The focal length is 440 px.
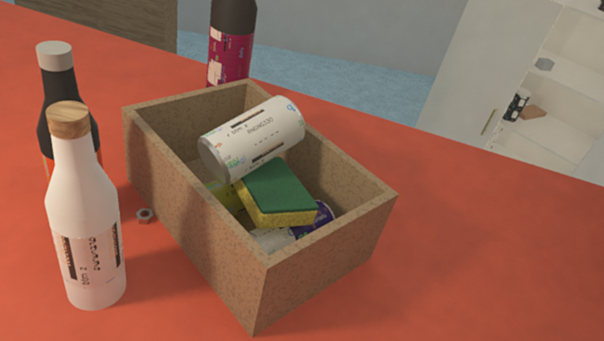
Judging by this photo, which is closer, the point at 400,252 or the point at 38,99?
the point at 400,252

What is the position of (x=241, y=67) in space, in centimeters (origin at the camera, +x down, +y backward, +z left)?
(-17.8, -75.2, 10.5)

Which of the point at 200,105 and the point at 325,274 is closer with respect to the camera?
the point at 325,274

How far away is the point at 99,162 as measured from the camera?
0.497 meters

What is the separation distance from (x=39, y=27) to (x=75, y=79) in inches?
24.57

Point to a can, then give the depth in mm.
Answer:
(251, 139), 505 mm

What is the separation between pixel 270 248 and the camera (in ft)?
1.666

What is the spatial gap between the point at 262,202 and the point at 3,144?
41.8 centimetres

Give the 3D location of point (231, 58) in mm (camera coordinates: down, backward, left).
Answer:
(-188, -735, 118)

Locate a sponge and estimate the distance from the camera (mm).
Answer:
(275, 196), 511 mm

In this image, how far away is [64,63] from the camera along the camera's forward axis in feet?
1.354

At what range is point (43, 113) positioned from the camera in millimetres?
440

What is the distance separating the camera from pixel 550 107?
197.0 centimetres

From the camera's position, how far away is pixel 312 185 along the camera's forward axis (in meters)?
0.619

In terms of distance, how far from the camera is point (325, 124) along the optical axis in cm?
83.7

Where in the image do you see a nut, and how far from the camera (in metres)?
(143, 213), 0.573 metres

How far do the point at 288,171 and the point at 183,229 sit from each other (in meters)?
0.151

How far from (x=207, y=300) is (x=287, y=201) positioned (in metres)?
0.145

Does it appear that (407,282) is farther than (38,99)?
No

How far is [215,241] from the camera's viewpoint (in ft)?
1.519

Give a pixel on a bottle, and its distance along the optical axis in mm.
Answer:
(83,212), 376 mm
